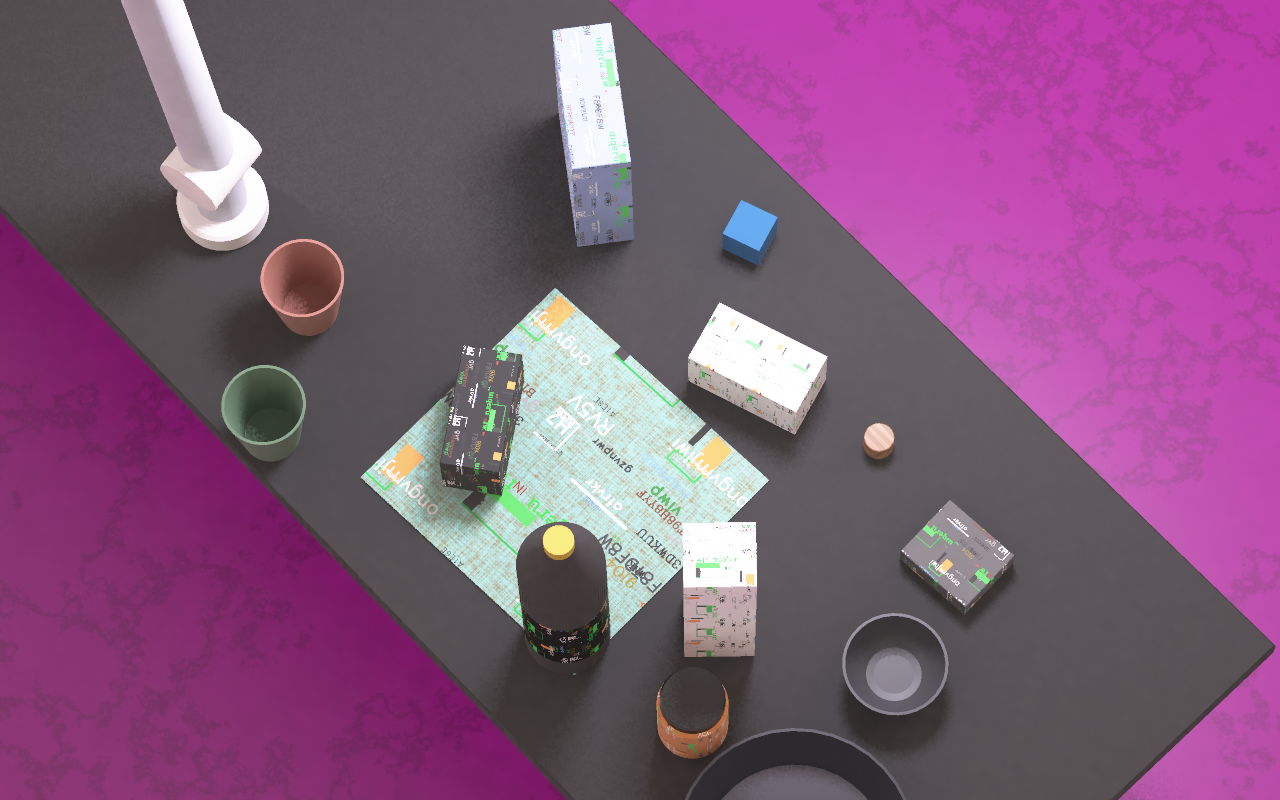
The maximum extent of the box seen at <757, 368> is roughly 0.4 feet.
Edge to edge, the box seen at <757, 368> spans 0.3 feet.
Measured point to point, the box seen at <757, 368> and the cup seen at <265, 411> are 1.7 feet apart.
